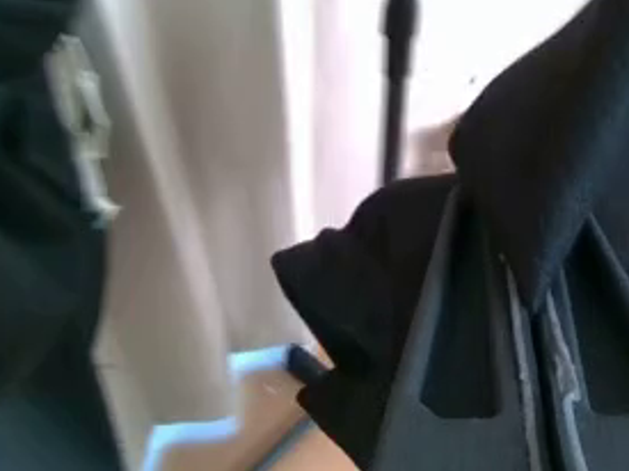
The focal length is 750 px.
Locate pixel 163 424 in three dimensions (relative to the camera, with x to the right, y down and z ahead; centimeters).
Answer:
(-22.8, 29.6, 123.4)

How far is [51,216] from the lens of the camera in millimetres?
337

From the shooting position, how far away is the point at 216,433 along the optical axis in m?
1.294

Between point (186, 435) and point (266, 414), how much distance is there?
0.134m

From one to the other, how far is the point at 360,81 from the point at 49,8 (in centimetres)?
74.9

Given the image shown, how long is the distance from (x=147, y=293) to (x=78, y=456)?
54.4cm

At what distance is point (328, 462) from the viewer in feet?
4.104

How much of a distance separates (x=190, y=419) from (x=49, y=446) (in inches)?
33.78

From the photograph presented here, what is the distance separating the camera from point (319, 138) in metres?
1.051

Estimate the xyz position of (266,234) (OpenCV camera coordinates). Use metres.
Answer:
(-0.063, -0.002, 1.103)

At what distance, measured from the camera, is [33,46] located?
13.05 inches

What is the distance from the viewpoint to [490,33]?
113.9 centimetres

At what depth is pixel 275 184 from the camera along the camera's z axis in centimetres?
105.1

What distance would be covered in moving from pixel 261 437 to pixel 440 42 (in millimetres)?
712

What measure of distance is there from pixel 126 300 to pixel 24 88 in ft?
2.131

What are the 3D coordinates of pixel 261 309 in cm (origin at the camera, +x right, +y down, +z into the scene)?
(-7.8, 11.9, 123.7)

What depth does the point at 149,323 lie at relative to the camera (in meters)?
1.029

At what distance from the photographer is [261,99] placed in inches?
36.50
